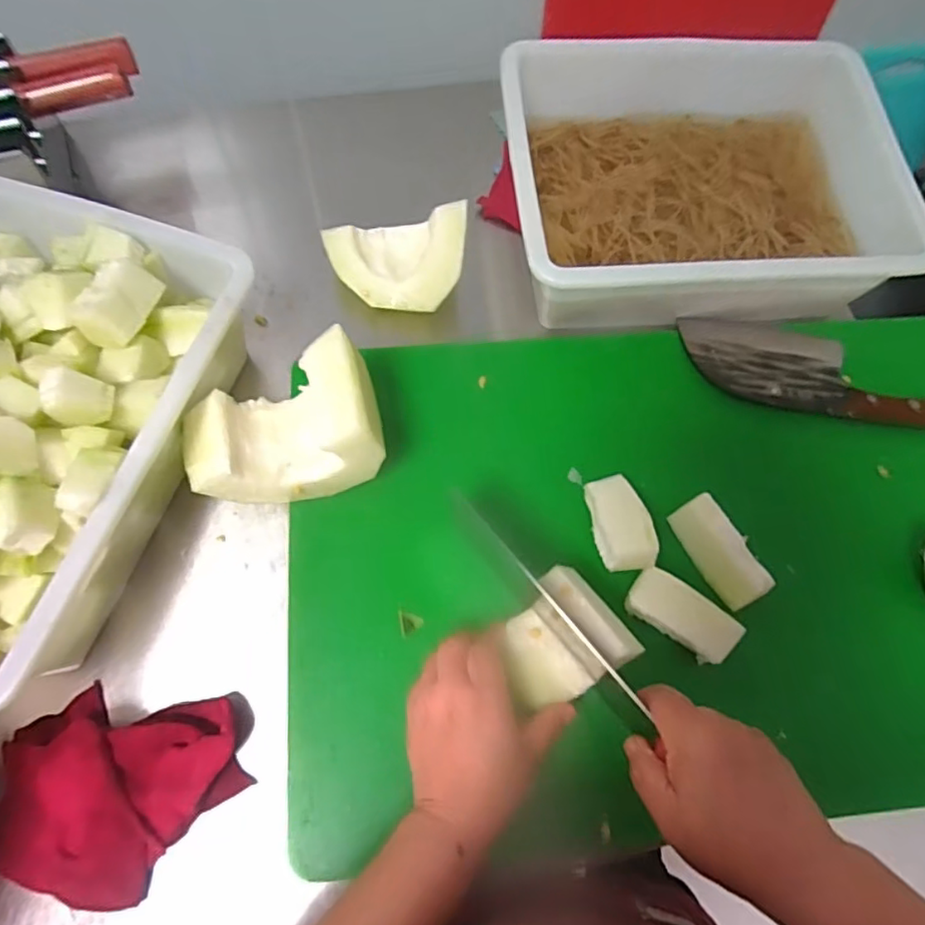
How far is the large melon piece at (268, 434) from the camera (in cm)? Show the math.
Opposite edges: (190, 489), (373, 389)
Actual size ≈ 15.8 cm
Size in pixels = sqrt((373 - 190)^2 + (489 - 389)^2) = 209 px
Focal length ≈ 620 px
Depth = focal length * actual size / size in pixels = 620 * 15.8 / 209 = 46.9 cm
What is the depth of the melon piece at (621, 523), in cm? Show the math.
Opposite edges: (607, 476), (635, 571)
Actual size ≈ 7.7 cm
Size in pixels = sqrt((635 - 607)^2 + (571 - 476)^2) = 99 px
Depth = focal length * actual size / size in pixels = 620 * 7.7 / 99 = 48.2 cm
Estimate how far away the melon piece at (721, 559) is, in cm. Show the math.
Opposite edges: (685, 504), (754, 601)
Actual size ≈ 9.5 cm
Size in pixels = sqrt((754 - 685)^2 + (601 - 504)^2) = 119 px
Depth = focal length * actual size / size in pixels = 620 * 9.5 / 119 = 49.5 cm
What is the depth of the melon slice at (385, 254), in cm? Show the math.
Opposite edges: (321, 237), (465, 237)
Actual size ≈ 14.0 cm
Size in pixels = 465 - 321 = 144 px
Depth = focal length * actual size / size in pixels = 620 * 14.0 / 144 = 60.3 cm
